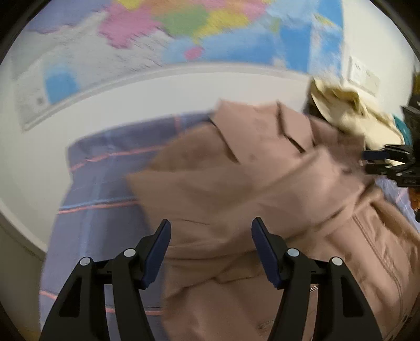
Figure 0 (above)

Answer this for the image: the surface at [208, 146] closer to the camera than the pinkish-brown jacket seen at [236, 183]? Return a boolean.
False

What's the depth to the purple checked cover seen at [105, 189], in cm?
Approx. 22.0 centimetres.

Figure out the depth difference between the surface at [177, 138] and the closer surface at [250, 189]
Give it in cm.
Approx. 6.6 centimetres.

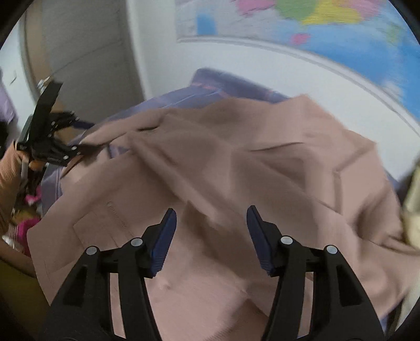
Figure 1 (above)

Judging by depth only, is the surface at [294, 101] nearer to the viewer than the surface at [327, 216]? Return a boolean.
False

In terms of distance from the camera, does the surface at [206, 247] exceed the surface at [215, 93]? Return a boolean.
False

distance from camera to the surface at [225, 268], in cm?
Approx. 12.9 centimetres.

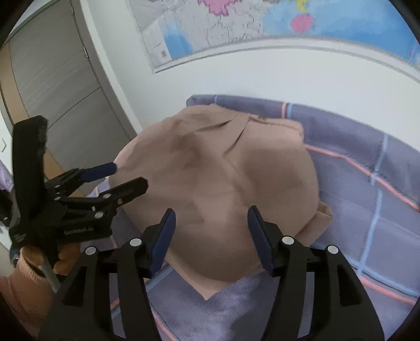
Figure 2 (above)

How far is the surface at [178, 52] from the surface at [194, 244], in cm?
Approx. 40.2 centimetres.

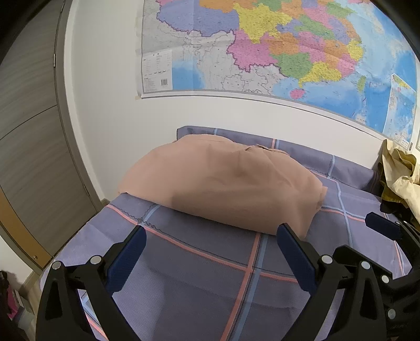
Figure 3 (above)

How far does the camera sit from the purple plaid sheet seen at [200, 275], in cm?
Approx. 15.7 centimetres.

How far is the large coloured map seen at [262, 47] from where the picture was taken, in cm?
Approx. 27.0 centimetres.

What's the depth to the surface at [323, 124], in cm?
Approx. 30.9 centimetres.

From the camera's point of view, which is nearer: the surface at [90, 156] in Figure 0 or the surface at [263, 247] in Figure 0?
The surface at [263, 247] in Figure 0.

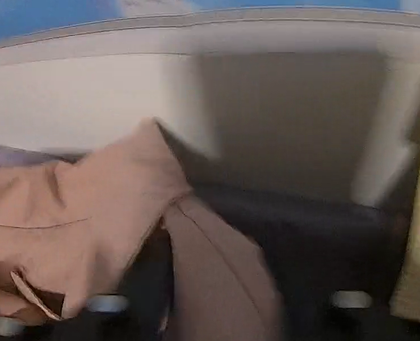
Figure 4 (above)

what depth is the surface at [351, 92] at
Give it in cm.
Approx. 13.0 centimetres.

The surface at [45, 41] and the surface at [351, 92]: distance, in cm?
Approx. 15.8 centimetres.

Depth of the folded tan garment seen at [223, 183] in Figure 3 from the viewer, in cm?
Approx. 22.2 centimetres.

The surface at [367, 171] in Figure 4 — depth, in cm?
Approx. 16.3 centimetres.

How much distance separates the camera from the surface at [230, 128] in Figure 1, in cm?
Approx. 21.9 centimetres.

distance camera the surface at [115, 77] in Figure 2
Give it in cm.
Approx. 81.9 centimetres.

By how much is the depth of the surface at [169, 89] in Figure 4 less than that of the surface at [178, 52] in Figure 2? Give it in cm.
13.6 centimetres.

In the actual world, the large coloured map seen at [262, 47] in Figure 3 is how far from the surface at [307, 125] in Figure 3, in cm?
Approx. 21.9 centimetres.

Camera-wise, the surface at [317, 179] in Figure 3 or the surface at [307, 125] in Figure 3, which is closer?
The surface at [317, 179] in Figure 3.

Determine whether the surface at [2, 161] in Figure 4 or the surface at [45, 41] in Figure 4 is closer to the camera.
The surface at [45, 41] in Figure 4.

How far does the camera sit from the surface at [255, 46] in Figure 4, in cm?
Approx. 13.0 centimetres.

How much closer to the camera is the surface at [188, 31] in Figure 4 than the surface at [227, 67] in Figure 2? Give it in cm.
11.7 centimetres.

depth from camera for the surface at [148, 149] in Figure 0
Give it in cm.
Approx. 30.9 centimetres.

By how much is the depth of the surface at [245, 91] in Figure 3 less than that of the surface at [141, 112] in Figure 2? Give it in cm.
51.4 centimetres.

